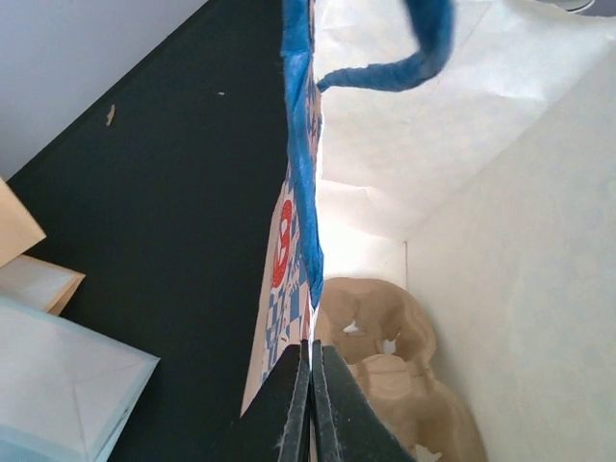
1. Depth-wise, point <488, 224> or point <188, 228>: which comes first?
point <488, 224>
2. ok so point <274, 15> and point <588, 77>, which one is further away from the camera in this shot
point <274, 15>
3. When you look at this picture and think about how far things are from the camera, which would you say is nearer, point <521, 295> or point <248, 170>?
point <521, 295>
